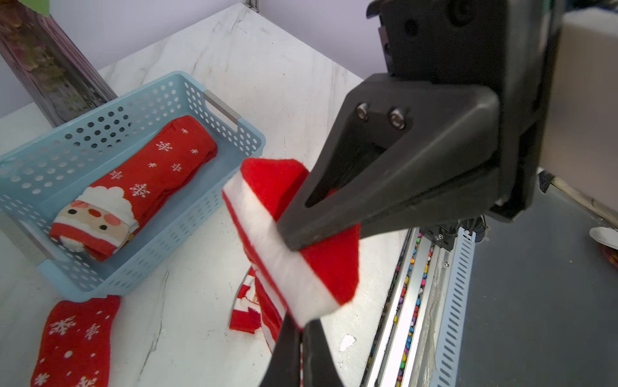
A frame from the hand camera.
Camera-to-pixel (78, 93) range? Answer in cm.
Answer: 30.9
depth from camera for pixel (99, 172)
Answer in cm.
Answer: 35.6
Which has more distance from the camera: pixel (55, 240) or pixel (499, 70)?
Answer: pixel (55, 240)
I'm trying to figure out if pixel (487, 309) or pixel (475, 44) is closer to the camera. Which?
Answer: pixel (475, 44)
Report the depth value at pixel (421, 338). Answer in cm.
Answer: 36.2
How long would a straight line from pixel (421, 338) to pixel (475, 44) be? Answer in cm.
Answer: 43.1
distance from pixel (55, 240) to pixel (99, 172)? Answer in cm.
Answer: 12.6
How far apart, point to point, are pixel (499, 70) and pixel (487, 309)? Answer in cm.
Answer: 51.4
